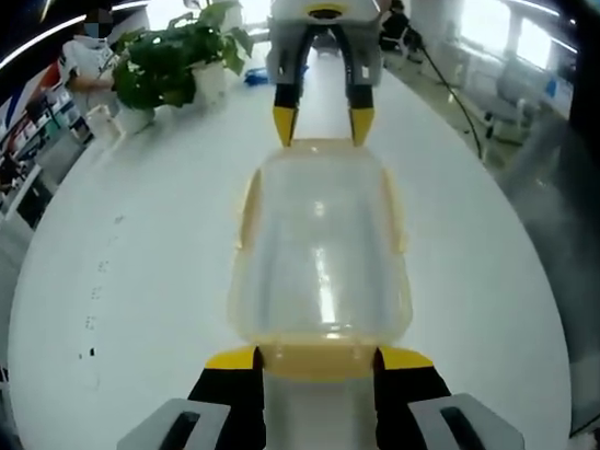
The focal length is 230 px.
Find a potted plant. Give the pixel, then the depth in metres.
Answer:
[173,64], 0.347 metres

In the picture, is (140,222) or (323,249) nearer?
(323,249)

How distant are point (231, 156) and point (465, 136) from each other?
209.4 centimetres

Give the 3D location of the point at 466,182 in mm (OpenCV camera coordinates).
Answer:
(237, -66, 266)

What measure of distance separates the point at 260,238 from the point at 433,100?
108.42 inches

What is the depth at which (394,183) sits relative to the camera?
26.9 cm

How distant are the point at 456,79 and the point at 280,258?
369.5 cm

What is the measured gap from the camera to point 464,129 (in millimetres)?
1629

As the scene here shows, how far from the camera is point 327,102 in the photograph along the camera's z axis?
43.2 cm

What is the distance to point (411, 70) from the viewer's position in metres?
2.718

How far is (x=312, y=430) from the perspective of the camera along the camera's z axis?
0.125m

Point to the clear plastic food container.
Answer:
(319,250)

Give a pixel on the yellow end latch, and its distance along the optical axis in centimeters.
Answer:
(318, 361), 10.5 centimeters

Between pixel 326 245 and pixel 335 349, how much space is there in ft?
0.375

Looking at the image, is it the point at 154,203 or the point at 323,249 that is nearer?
the point at 323,249

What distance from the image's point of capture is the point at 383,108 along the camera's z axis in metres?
0.404

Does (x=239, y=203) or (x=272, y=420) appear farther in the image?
(x=239, y=203)

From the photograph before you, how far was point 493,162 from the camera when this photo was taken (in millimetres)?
1321

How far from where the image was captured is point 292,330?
162mm

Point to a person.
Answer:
(85,58)

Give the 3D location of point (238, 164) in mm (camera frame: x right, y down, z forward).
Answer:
(-91, -89, 325)

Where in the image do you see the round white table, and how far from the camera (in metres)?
(124,304), 0.205 metres
